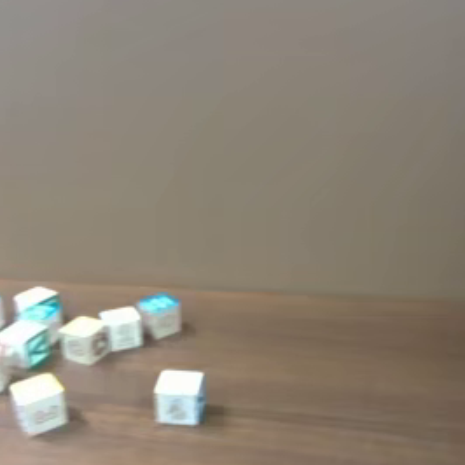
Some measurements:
width across the pale block at (39, 392) (mm) = 33
the pale block at (39, 392) z distance from camera (mm) = 408
